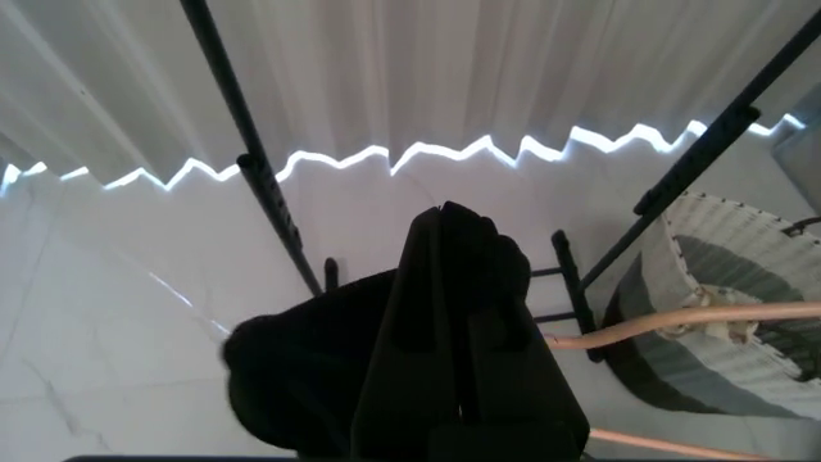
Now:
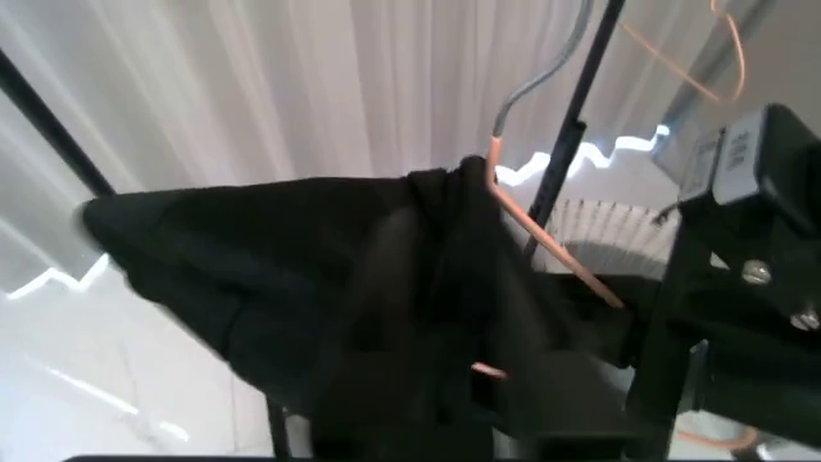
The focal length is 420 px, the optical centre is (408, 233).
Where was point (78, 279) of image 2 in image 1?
[166, 180]
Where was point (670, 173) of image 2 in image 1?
[792, 176]
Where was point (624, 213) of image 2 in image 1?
[749, 215]
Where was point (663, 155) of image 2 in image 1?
[791, 153]
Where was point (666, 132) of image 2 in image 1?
[800, 126]
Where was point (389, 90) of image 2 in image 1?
[503, 34]
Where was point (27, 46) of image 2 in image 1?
out of view
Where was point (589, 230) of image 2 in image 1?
[700, 226]
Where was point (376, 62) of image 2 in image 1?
[498, 0]
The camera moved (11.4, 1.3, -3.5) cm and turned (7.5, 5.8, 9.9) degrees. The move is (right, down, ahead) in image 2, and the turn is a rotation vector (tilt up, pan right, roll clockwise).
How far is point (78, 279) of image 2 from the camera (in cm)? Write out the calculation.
Same point in image 1: (166, 180)
Lens distortion: small
With the camera's turn undone = (166, 180) rotated by (-7.5, -5.8, -9.9) degrees = (105, 282)
Parallax in x = 105 - 78 = 27 px
Pixels from centre = 105 - 408 = -303 px
Depth = (focal length · move right - pixels from centre · move ahead) / parallax = (420 · 11.4 - (-303) · (-3.5)) / 27 = (4788 - 1060.5) / 27 = 3727.5 / 27 = 138.1 cm
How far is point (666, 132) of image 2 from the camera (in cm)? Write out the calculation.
Same point in image 1: (800, 126)
Lens distortion: small
With the camera's turn undone = (800, 126) rotated by (-7.5, -5.8, -9.9) degrees = (700, 134)
Parallax in x = 700 - 666 = 34 px
Pixels from centre = 700 - 408 = 292 px
Depth = (focal length · move right - pixels from centre · move ahead) / parallax = (420 · 11.4 - 292 · (-3.5)) / 34 = (4788 - (-1022)) / 34 = 5810 / 34 = 170.9 cm
